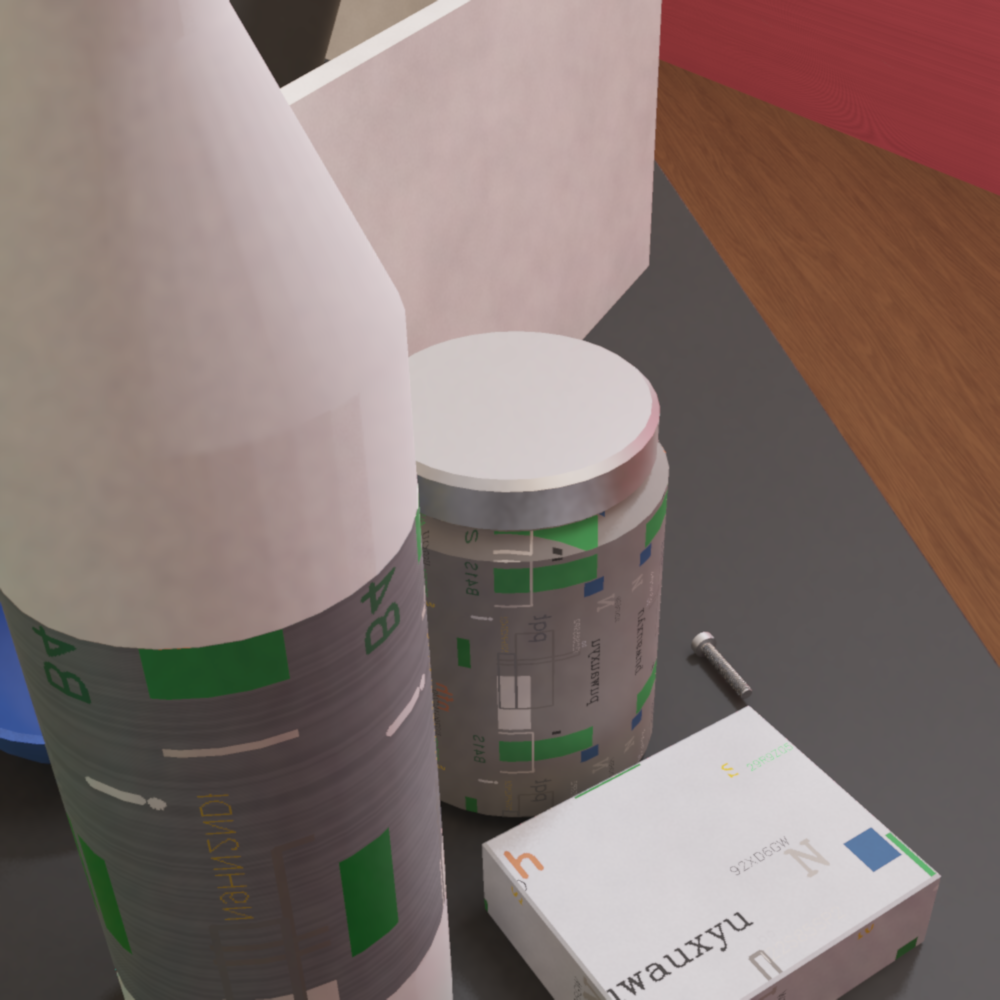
### Work out how far the bolt @ x=708, y=650 is from the camera's viewpoint. Give it in mm.
422

### What's the depth to the jar @ x=537, y=564, in mm?
317

### For this image, determine the depth of the box @ x=709, y=879. Give it in mm.
325

